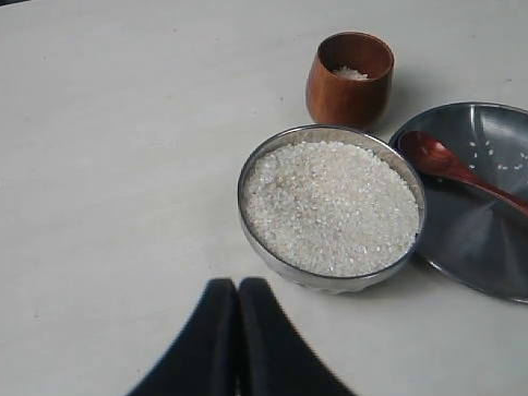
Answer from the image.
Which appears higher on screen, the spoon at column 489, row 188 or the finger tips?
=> the spoon at column 489, row 188
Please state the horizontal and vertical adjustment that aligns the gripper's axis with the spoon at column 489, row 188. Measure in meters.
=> 0.215 meters right / 0.096 meters down
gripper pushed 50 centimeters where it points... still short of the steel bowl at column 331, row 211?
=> nope
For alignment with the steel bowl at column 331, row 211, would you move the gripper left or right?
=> right
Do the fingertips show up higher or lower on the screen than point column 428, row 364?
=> higher
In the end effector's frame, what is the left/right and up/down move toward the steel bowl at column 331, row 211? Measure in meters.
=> 0.076 meters right / 0.098 meters down
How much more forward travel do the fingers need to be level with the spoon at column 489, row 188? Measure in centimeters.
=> about 32.0 centimeters
